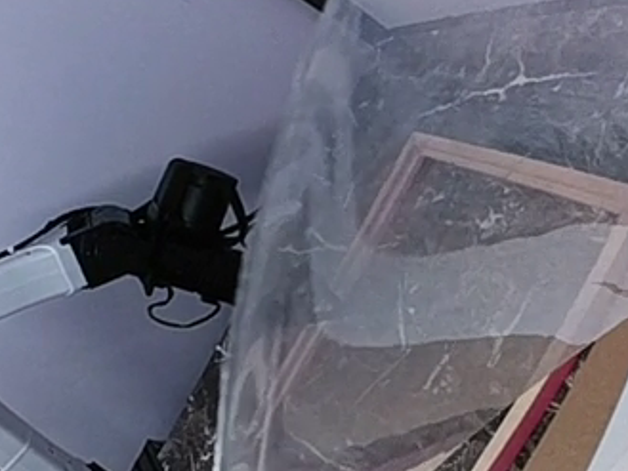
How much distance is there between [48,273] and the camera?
1.918ft

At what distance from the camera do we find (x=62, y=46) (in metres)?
0.808

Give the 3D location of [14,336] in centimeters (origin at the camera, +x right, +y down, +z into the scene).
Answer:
(-41.1, 14.2, 83.0)

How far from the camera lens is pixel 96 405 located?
0.901m

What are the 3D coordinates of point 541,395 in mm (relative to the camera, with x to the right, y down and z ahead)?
(170, 117, 456)

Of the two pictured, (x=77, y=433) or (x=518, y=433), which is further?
(x=77, y=433)

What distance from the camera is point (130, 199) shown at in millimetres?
881

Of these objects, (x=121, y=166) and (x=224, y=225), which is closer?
(x=224, y=225)

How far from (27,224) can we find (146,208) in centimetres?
27.9

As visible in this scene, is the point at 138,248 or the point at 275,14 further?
the point at 275,14

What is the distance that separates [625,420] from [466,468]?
138 millimetres

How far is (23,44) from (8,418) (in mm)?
486

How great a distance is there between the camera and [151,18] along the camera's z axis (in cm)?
85.7

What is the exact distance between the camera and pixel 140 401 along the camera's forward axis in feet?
3.048

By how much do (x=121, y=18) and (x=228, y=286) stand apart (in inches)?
17.08

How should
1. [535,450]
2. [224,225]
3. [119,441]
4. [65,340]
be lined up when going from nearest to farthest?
[535,450] → [224,225] → [65,340] → [119,441]

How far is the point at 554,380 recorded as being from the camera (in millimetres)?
454

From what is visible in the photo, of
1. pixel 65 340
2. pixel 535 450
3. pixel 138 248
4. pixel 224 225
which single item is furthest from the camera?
pixel 65 340

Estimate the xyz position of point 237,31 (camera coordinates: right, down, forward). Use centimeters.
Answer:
(-10.7, -29.7, 91.5)

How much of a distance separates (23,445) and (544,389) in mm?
525

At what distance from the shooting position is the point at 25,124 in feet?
2.636

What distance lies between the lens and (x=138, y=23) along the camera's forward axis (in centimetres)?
85.0

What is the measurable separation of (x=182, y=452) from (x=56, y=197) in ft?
1.288
